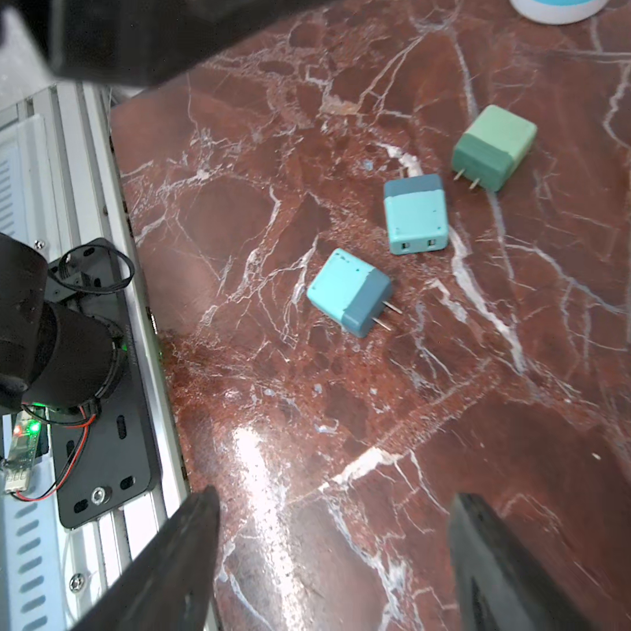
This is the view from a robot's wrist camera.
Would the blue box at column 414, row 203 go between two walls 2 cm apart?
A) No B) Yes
A
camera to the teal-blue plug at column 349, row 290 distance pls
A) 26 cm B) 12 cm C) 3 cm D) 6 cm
A
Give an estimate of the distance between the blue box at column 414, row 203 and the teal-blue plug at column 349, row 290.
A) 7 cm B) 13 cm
A
